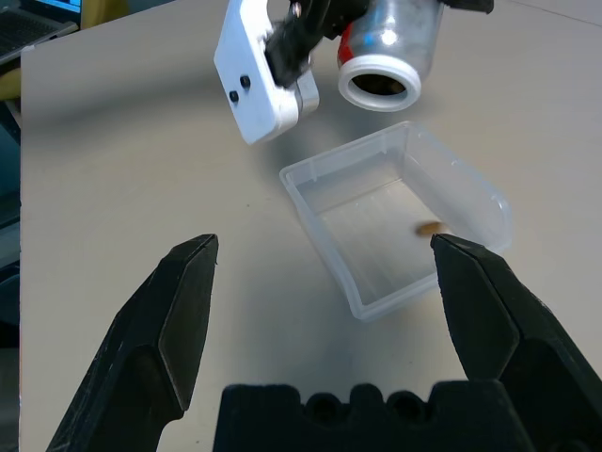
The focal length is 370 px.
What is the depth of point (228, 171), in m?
0.335
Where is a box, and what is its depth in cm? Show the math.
Pixel: (395, 221)
Endpoints: (317, 250), (470, 168)
Size in pixels = sqrt((470 - 317)^2 + (250 - 168)^2) = 174 px
True size ≈ 12.4 cm
Distance = focal length * true size / size in pixels = 370 * 12.4 / 174 = 26.4 cm
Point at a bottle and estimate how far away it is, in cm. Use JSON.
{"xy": [390, 48], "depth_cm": 20.2}
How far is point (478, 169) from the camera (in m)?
0.290
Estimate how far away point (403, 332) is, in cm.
21.2
